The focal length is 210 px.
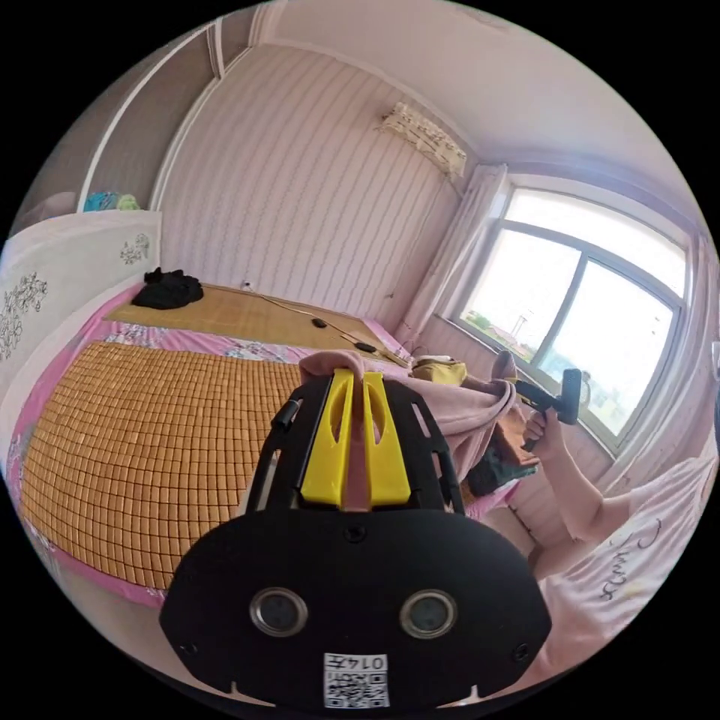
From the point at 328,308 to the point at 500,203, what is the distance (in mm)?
2514

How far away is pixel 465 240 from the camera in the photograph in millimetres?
1957

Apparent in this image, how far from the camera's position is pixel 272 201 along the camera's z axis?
4.564 feet

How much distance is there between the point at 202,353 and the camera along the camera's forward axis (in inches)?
31.73

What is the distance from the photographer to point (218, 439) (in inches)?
20.80

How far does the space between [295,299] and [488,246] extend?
7.776 ft

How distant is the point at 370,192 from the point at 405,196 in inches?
16.72

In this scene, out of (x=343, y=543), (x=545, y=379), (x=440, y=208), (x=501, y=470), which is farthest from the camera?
(x=440, y=208)

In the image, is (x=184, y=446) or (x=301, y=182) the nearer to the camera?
(x=184, y=446)

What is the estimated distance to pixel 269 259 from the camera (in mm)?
1695

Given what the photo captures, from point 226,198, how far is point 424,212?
2.062m

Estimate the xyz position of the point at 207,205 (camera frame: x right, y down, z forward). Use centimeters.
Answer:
(-130.1, -135.7, 115.4)

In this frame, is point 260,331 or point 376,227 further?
point 376,227

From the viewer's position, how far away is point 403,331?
2.662m

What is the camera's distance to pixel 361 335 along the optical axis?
1.911 meters

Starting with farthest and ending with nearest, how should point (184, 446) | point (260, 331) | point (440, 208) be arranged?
point (440, 208) → point (260, 331) → point (184, 446)

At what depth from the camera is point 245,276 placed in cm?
167.5

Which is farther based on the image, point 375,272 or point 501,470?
point 375,272

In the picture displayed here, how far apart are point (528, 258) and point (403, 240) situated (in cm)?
146.8

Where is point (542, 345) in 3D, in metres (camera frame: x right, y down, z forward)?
(1.791, -0.218, 1.627)

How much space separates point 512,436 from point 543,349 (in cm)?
151.9

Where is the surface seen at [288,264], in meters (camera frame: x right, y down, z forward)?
(-0.700, -0.978, 1.795)

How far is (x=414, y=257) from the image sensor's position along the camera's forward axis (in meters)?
2.302
